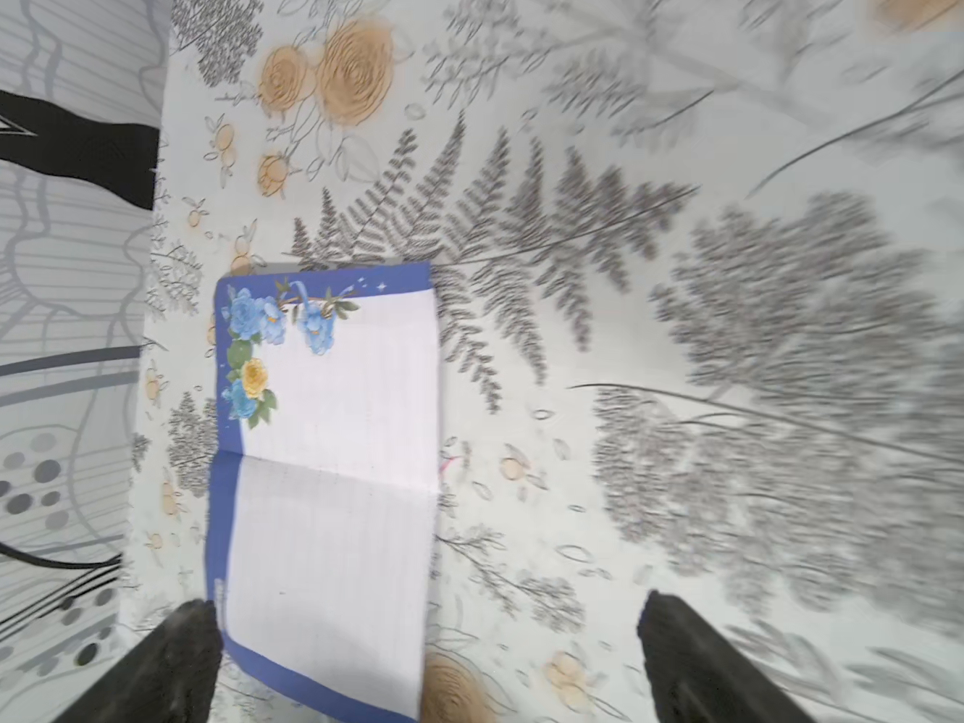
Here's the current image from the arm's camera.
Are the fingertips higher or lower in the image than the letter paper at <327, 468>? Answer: lower
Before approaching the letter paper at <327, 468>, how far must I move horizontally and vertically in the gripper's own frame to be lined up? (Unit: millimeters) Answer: left 42 mm; down 59 mm
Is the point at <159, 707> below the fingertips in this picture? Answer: yes
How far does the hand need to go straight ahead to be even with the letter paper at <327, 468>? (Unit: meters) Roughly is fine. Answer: approximately 0.11 m
